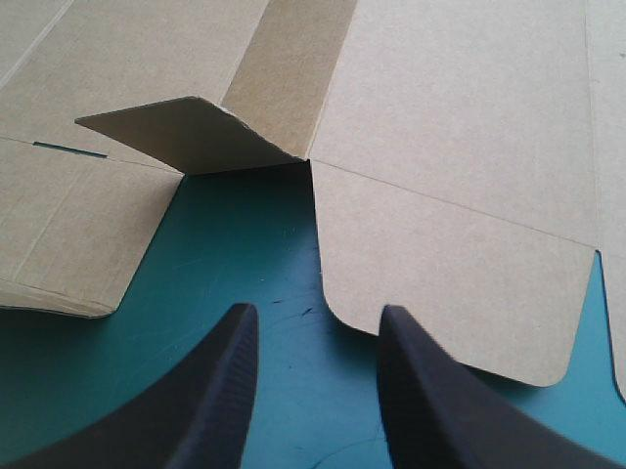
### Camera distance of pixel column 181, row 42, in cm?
Roughly 41.4 centimetres.

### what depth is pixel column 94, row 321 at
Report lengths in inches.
Its depth is about 11.2 inches.

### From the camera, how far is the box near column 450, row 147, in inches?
I'd estimate 12.6 inches.

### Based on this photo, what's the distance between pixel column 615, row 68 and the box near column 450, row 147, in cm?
Best guess: 16.7 centimetres.

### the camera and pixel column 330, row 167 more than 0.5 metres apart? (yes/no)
no

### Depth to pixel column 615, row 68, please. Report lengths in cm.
37.5 centimetres.

